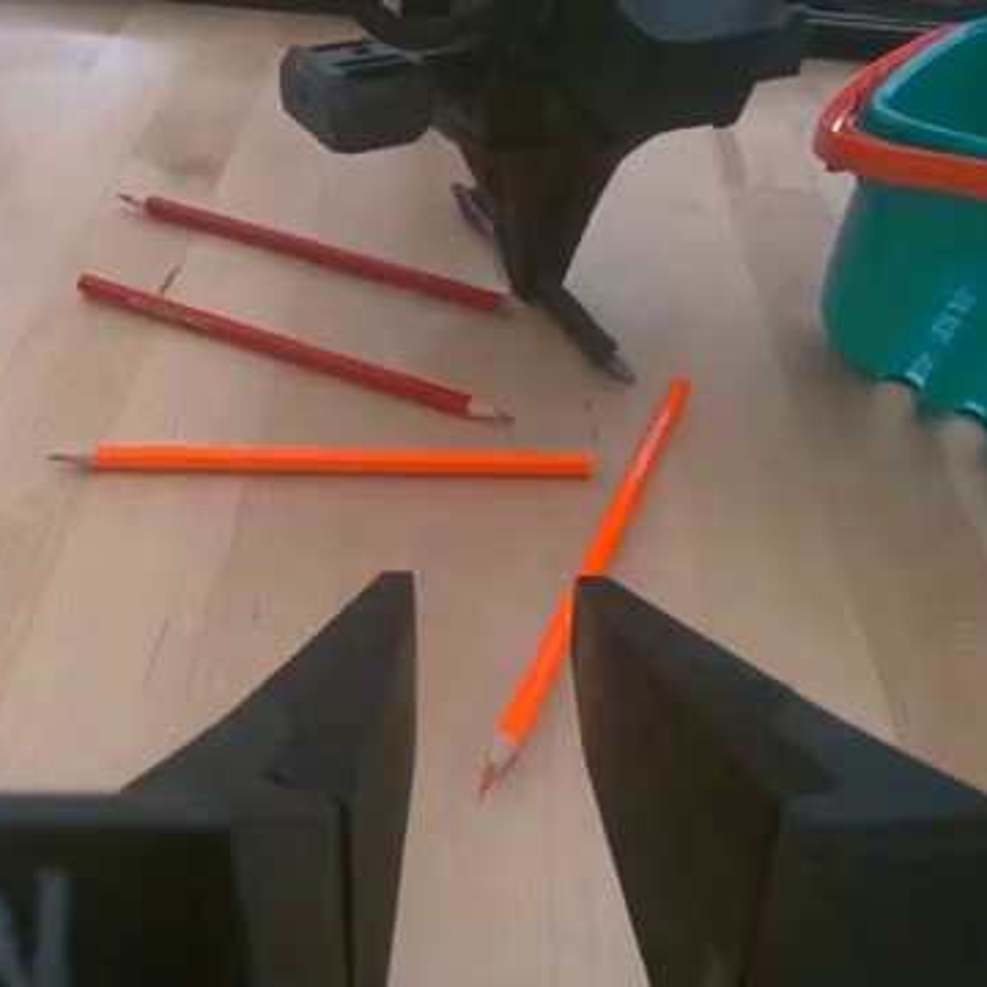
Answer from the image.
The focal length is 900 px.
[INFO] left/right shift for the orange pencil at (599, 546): Right: 2 inches
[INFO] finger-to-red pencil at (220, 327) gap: 10 inches
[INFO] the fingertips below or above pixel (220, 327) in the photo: Below
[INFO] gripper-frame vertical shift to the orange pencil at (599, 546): Down: 2 inches
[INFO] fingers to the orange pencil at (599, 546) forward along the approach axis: 6 inches
